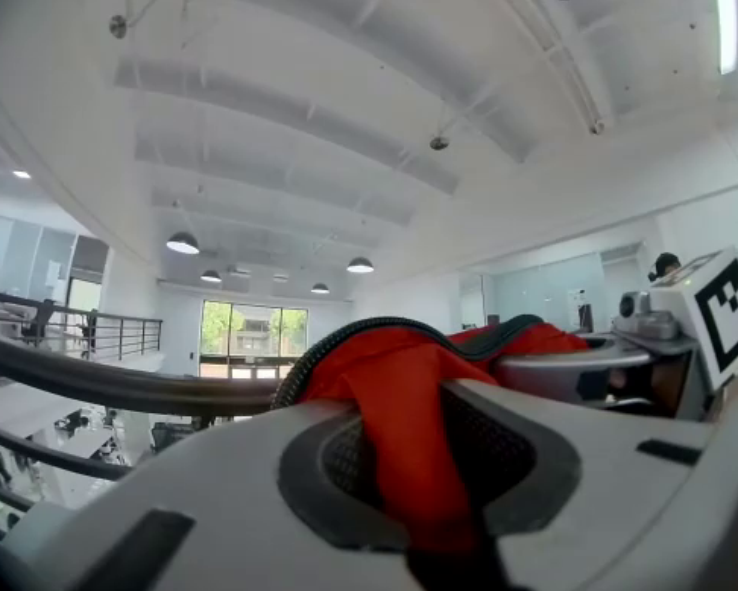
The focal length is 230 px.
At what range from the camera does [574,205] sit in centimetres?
205.0

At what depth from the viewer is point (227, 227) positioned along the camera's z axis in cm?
532.7

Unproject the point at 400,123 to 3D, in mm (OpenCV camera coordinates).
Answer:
(336, -2339, 2596)

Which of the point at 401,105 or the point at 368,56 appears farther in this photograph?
the point at 401,105

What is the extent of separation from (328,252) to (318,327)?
263.4 cm

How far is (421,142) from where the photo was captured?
9.459 feet

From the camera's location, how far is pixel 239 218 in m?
4.822

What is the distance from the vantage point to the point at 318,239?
5674 millimetres

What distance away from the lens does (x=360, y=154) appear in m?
3.071

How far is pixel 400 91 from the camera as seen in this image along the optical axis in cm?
207.7

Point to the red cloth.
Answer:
(404,430)

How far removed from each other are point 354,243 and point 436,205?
2500 millimetres

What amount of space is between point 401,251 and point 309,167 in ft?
9.233

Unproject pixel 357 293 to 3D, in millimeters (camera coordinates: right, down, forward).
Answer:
(-371, -45, 7488)

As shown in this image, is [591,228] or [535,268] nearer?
[591,228]

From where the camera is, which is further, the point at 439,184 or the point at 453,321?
the point at 453,321

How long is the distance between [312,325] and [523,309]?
634.2 centimetres

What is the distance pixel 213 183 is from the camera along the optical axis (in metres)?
3.872
